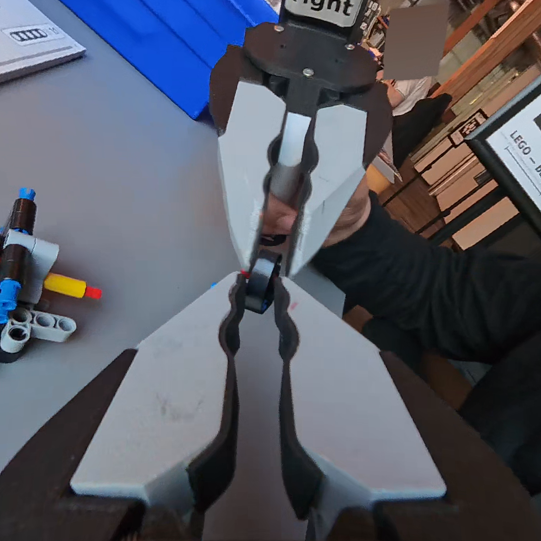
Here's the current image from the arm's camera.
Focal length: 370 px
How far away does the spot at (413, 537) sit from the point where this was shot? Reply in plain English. Approximately 5.3 centimeters.
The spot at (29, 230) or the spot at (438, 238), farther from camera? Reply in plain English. The spot at (438, 238) is further away.
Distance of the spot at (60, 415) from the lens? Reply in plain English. That's 7.3 centimeters.
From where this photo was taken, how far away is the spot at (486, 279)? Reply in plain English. Close to 38.8 centimeters.
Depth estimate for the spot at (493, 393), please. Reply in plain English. Close to 31.6 centimeters.
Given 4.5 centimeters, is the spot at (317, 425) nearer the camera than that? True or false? false
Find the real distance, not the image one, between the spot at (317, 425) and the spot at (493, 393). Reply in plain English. Just about 31.5 centimeters.
